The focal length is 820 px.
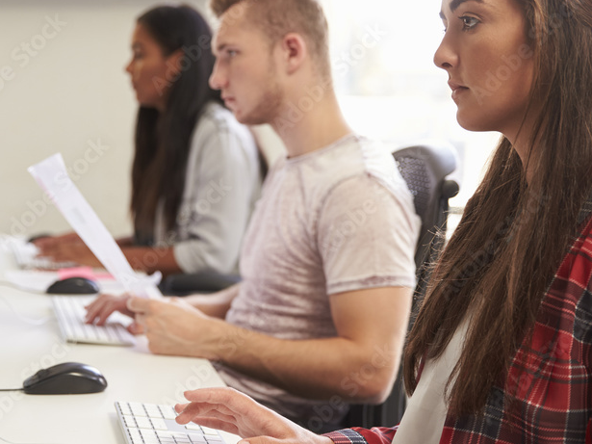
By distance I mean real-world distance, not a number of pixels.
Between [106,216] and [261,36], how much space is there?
2.12m

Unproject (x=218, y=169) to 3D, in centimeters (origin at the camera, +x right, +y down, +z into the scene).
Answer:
(-23, -16, 242)

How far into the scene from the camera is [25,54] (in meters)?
3.54

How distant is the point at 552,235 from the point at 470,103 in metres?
0.19

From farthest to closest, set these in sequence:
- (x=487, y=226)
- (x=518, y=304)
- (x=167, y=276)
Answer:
1. (x=167, y=276)
2. (x=487, y=226)
3. (x=518, y=304)

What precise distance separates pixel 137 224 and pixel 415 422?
5.93 ft

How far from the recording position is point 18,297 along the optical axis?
75.3 inches

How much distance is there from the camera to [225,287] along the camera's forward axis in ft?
6.86

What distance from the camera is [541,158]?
0.90m

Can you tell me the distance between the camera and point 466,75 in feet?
3.14

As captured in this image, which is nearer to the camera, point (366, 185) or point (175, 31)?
point (366, 185)

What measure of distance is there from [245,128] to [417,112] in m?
1.15

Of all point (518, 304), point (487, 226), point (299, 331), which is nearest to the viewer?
point (518, 304)

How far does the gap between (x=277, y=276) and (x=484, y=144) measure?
1.92 meters

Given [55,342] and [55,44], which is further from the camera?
[55,44]

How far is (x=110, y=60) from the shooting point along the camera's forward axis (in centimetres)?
355

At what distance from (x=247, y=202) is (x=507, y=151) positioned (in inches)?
57.6

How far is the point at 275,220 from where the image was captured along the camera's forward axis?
1613mm

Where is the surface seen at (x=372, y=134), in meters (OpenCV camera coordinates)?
(0.33, -0.38, 3.58)

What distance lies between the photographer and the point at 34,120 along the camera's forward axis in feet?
11.8

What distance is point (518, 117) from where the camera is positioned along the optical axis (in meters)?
0.95

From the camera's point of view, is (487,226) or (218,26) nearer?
(487,226)

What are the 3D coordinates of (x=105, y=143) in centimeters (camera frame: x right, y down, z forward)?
(-84, -35, 362)
